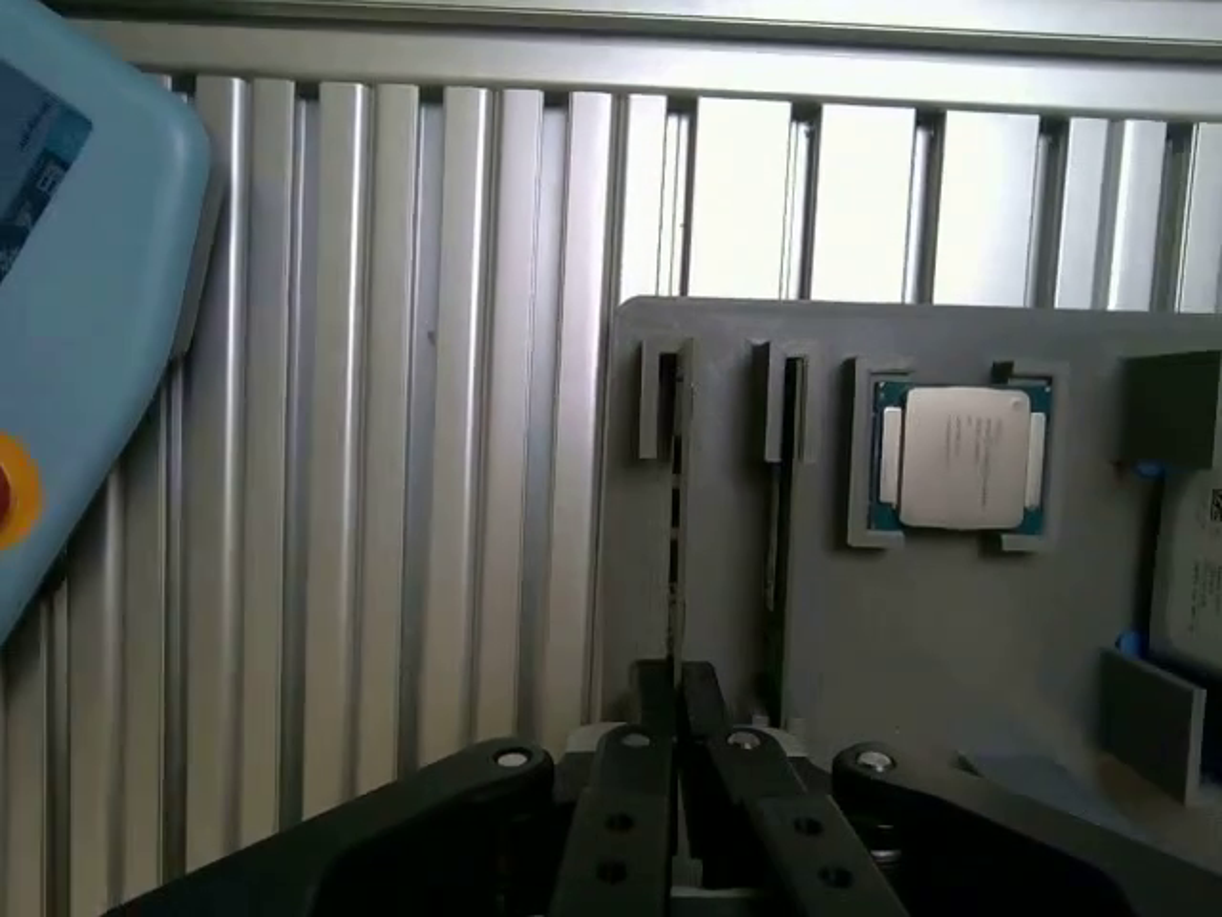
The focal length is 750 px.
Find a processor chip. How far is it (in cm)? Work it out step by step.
Pixel: (965, 434)
Endpoints: (962, 529), (968, 387)
Size in the image = sqrt((968 - 962)^2 + (529 - 387)^2) = 142 px
Real size: about 4.2 cm
Depth = focal length * real size / size in the image = 750 * 4.2 / 142 = 22.2 cm
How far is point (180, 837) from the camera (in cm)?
25.4
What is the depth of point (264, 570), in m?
0.248
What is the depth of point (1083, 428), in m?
0.234
